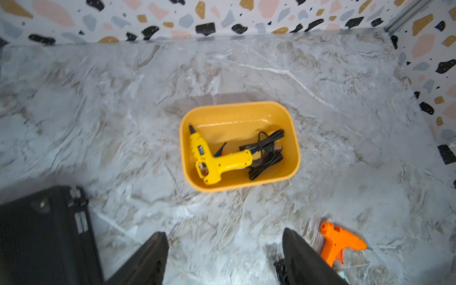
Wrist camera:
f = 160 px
If this photo were flipped horizontally, would the orange gun located at (x=341, y=239) appear on the left or right side of the gripper?
Answer:
left
If the orange gun located at (x=341, y=239) started tipping sideways toward the yellow glue gun located at (x=216, y=164), which side of the orange gun located at (x=341, y=239), left or right as the camera sees it, would need a brace?
Answer:
left
